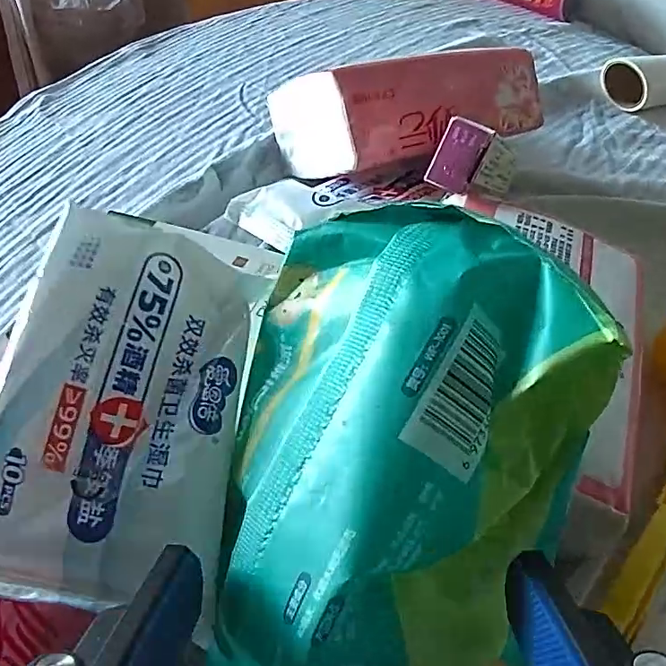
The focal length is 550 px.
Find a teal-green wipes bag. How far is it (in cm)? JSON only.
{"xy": [436, 371], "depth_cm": 10.6}
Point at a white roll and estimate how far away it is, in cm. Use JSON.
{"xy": [651, 80], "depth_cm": 32.3}
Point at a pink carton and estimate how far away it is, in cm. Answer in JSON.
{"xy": [361, 116], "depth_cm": 20.7}
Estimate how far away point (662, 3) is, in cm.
40.1
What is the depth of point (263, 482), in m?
0.12
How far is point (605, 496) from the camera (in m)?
0.14
